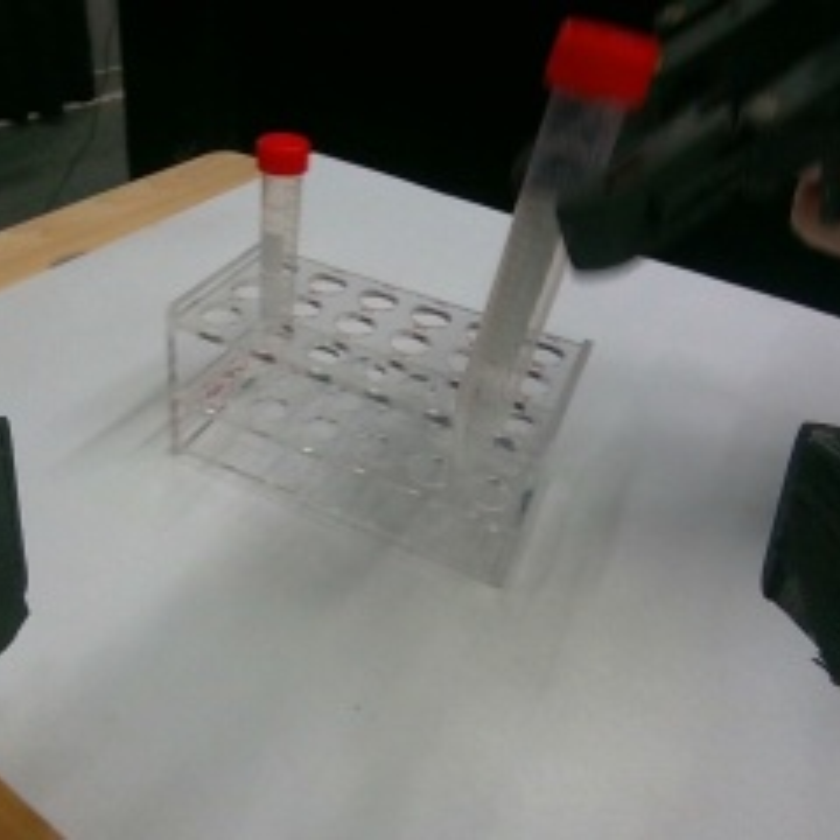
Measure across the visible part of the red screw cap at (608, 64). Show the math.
Physical size: about 2.1 cm
Endpoints: (555, 51), (654, 76)
Size in the image = sqrt((654 - 555)^2 + (76 - 51)^2) = 102 px
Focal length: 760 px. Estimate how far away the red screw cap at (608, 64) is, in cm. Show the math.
Distance from the camera = focal length * physical size / size in the image = 760 * 2.1 / 102 = 15.6 cm
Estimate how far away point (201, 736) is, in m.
0.238
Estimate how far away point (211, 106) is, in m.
1.504
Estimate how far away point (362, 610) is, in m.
0.282
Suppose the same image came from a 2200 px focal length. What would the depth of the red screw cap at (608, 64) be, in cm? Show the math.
Distance from the camera = focal length * physical size / size in the image = 2200 * 2.1 / 102 = 45.3 cm
